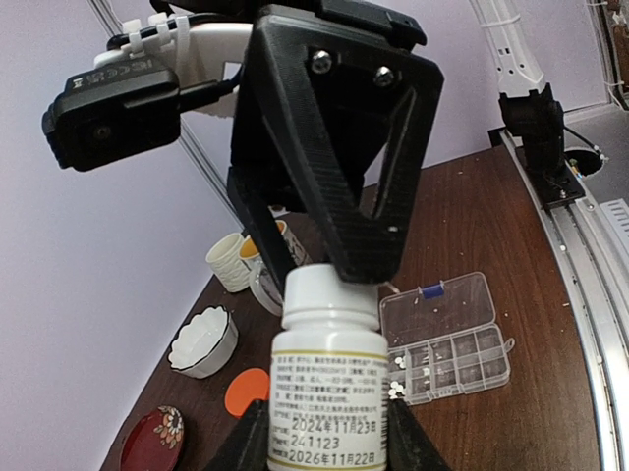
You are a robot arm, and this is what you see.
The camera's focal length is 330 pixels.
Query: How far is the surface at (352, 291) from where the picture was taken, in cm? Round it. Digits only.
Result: 9
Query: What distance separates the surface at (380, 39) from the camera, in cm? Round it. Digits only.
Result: 10
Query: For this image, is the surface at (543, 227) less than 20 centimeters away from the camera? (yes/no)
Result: no
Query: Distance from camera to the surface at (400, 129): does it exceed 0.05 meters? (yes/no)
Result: yes
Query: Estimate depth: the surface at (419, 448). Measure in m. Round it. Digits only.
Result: 0.06
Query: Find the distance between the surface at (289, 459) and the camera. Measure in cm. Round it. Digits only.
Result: 7
